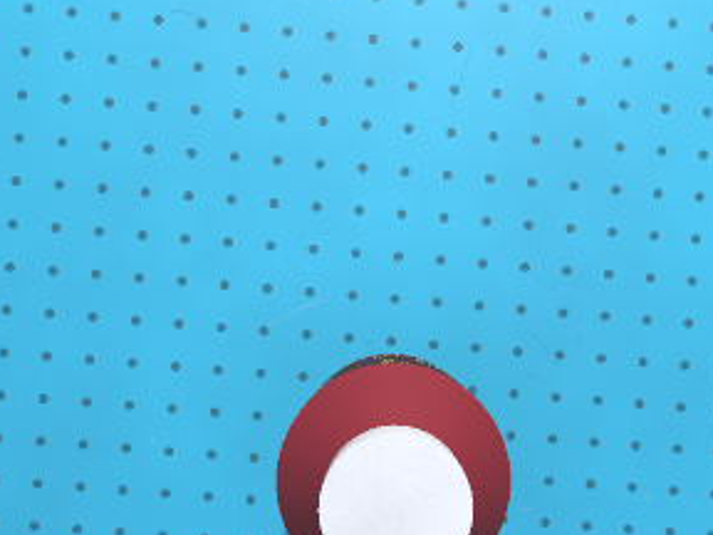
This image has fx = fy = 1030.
Q: Need depth of the spot at (120,258) from the camera. Measure in mm.
A: 311
Q: Estimate the true distance between the spot at (112,293) and the bottle at (392,479). Measure in mm.
A: 143
Q: From the camera's point of view, is the bottle at (392,479) more than 81 mm away?
A: yes
Q: Assess if the spot at (298,471) is at a larger distance from the camera than the spot at (112,293).
A: no
Q: Determine the distance from the spot at (172,444) to the spot at (709,147). Measure in mm.
A: 184
Q: What's the straight distance from the spot at (691,243) over to the spot at (120,258) in mm?
A: 172
Q: Measure the spot at (298,471) to the spot at (248,293), straight line. Measure in mm.
A: 97
